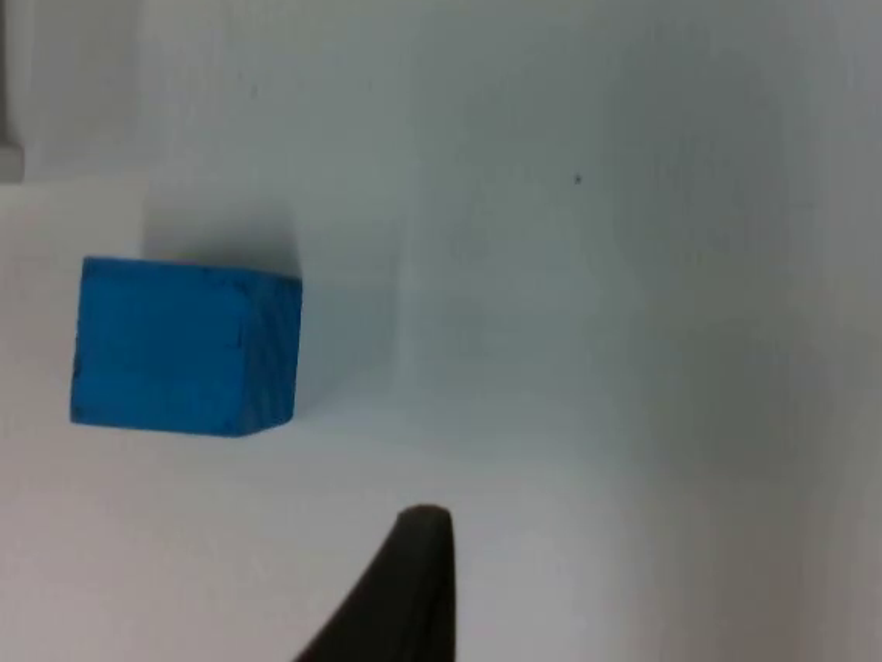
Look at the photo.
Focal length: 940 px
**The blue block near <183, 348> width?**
4.7 centimeters

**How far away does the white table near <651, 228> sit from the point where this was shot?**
30.3 centimeters

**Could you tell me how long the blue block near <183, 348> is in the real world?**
6.6 centimeters

